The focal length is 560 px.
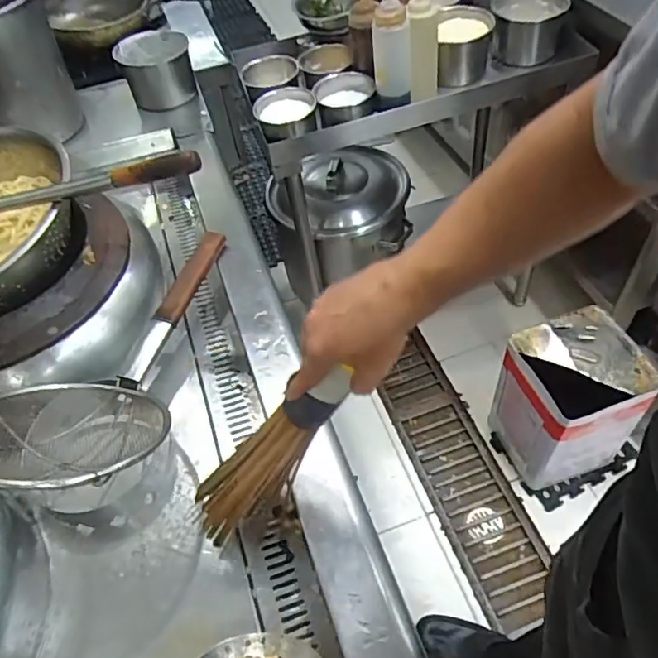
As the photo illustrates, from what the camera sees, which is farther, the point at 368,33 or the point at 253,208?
the point at 253,208

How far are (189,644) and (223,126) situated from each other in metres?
1.180

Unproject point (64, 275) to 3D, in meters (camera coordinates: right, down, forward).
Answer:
(-0.370, -0.075, 0.784)

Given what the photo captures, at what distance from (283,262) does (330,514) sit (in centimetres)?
132.2

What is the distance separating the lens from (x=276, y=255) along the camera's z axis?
1.970 meters

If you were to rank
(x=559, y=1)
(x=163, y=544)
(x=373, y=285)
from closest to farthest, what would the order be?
(x=373, y=285)
(x=163, y=544)
(x=559, y=1)

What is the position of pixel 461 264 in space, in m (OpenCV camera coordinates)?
(0.099, -0.048, 0.419)

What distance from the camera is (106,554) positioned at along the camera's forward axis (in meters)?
0.665

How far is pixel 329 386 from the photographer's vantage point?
0.505 m

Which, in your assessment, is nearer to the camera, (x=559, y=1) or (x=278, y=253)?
(x=559, y=1)

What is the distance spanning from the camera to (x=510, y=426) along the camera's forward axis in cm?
142.5

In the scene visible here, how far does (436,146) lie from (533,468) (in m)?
1.309

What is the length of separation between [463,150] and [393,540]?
1339 mm

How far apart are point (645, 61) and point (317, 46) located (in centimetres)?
102.0

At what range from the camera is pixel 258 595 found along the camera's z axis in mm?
631

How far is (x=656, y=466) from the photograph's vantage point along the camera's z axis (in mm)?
274

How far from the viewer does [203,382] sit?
82.3cm

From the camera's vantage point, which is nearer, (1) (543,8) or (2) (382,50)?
(2) (382,50)

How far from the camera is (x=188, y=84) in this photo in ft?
3.837

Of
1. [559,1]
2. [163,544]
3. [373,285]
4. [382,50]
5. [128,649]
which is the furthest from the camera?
[559,1]

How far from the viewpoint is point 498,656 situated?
44.44 inches

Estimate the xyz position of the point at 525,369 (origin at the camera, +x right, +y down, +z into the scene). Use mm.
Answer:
(422, 87, 1197)

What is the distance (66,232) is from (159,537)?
42.8cm
